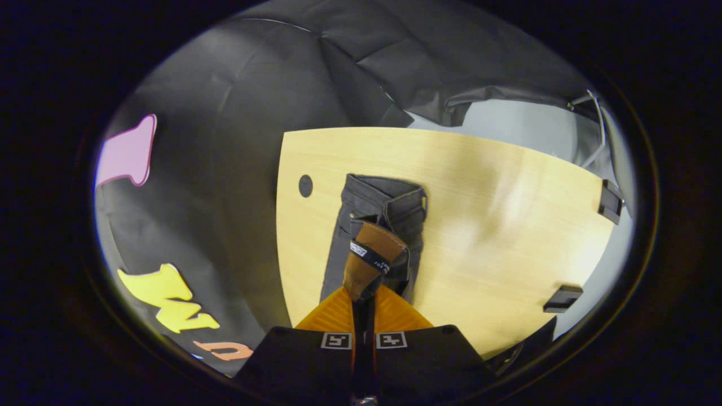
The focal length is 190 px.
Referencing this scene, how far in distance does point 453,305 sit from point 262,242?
1.725ft

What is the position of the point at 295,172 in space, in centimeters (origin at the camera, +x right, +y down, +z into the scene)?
(-15.4, -9.1, 39.2)

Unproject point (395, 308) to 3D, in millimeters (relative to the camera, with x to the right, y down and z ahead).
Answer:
(21, 72, 97)

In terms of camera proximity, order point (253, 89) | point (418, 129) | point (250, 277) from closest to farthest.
point (418, 129) → point (253, 89) → point (250, 277)

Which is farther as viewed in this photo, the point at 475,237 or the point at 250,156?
the point at 250,156

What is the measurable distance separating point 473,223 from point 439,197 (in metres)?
0.06

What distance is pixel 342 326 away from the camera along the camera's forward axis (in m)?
0.08

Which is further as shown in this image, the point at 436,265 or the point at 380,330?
the point at 436,265

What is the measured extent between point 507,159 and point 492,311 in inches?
9.53

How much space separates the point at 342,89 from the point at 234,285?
0.81 m

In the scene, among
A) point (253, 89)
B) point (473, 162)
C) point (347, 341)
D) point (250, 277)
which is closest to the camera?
point (347, 341)

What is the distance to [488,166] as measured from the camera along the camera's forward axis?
0.17 meters

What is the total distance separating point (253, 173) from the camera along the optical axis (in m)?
0.40

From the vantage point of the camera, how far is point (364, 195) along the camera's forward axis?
0.27m

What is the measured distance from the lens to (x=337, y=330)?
0.07 meters

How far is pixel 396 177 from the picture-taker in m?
0.25

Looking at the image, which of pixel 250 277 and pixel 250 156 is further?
pixel 250 277

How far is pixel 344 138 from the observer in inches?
11.69

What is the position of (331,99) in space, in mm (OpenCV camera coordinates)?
(-94, -373, 456)

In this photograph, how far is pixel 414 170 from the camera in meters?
0.23

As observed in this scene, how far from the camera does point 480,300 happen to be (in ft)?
0.62

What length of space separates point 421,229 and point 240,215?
1.475 ft

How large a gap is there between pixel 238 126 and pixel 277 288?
2.082 ft
